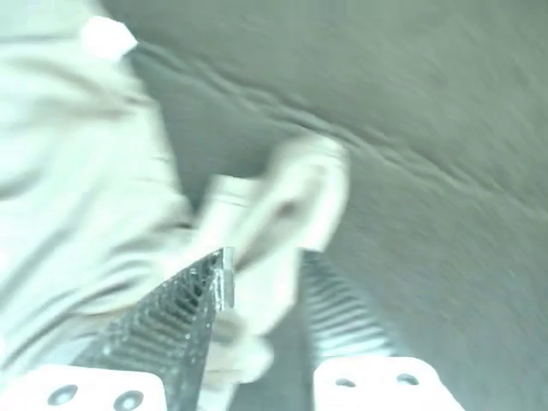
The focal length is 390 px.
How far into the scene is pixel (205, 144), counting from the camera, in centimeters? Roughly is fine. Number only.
22
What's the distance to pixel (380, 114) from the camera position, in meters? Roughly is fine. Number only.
0.22
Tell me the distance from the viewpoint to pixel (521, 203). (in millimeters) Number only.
224
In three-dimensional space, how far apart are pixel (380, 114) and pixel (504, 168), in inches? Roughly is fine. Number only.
3
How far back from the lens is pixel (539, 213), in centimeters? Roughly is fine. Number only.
23
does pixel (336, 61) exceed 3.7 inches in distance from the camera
Yes
